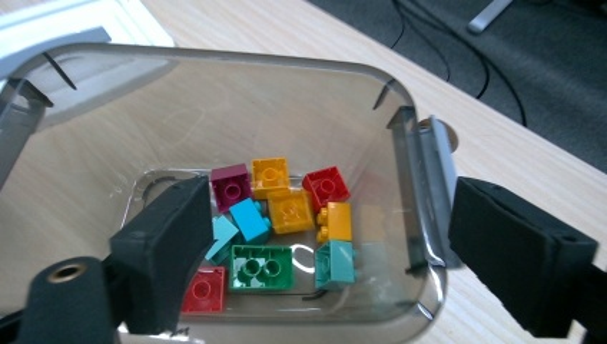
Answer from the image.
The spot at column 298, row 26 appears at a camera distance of 41.4 cm.
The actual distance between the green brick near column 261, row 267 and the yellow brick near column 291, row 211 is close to 5.3 cm.
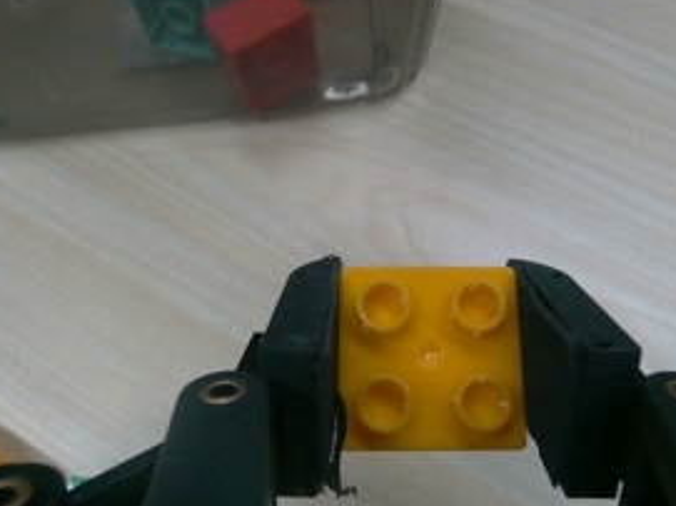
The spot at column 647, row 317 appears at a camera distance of 17.0 cm.
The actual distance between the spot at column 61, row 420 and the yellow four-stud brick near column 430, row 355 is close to 12.8 cm.
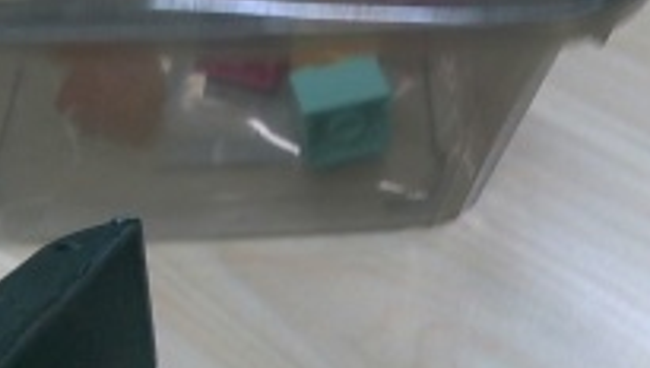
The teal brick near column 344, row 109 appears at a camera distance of 17.1 cm.
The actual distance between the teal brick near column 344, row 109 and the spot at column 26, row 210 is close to 11.5 cm.
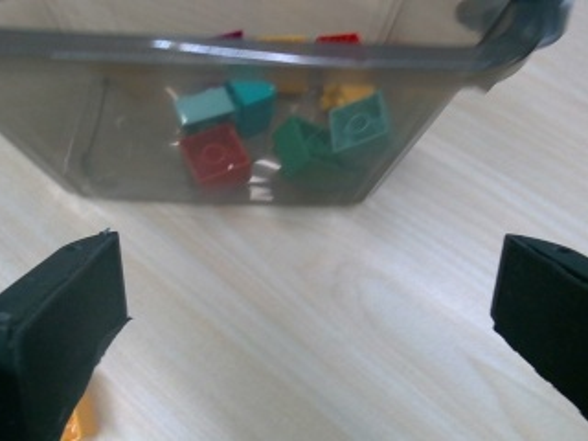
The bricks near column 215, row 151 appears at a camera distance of 17.8 cm.
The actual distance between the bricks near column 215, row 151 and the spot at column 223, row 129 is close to 2.0 cm.
